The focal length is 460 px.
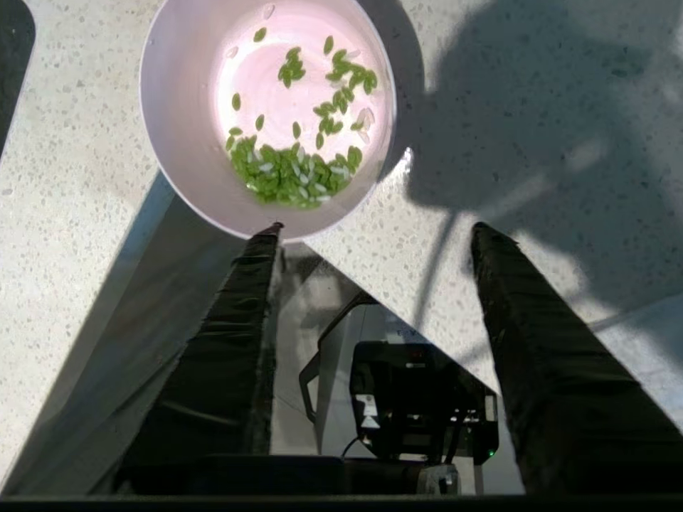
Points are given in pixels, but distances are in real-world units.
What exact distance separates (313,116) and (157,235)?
0.495 ft

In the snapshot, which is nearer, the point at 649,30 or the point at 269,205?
the point at 649,30

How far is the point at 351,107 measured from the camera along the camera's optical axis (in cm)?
22.4

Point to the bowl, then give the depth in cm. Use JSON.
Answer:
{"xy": [181, 142], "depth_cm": 22.1}

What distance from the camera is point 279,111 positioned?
0.233 m

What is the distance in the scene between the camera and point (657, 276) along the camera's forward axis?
0.717ft

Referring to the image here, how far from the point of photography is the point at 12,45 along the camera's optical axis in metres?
0.457

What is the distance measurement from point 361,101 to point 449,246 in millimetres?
88

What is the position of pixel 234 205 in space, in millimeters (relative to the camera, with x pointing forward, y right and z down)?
(231, -54, -25)

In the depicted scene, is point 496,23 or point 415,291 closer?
point 496,23

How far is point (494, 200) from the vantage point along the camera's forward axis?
22.8cm

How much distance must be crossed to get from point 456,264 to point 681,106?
0.396ft

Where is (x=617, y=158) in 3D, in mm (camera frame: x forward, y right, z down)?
(204, 125, -44)

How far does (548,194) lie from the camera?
21.9 centimetres

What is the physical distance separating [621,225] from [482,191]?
6.6 centimetres

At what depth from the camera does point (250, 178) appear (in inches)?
9.53

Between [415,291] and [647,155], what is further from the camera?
[415,291]

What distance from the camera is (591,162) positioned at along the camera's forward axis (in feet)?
0.683
